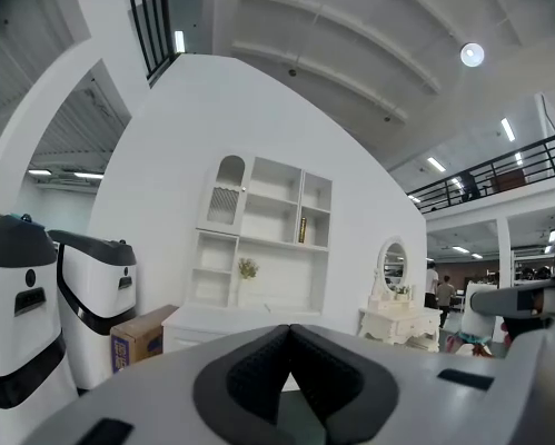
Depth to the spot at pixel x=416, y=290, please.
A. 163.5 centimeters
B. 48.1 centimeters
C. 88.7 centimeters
A. 163.5 centimeters
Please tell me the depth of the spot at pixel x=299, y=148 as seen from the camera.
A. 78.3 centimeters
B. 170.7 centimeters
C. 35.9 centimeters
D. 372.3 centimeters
B. 170.7 centimeters
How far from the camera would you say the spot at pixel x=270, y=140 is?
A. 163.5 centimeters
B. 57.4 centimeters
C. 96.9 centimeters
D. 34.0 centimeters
A. 163.5 centimeters
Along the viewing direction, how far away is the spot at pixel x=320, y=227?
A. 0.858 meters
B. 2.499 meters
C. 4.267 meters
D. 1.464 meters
D. 1.464 meters
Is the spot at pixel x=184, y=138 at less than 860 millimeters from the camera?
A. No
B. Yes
A. No
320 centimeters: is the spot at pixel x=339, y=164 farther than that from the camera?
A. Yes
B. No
B. No
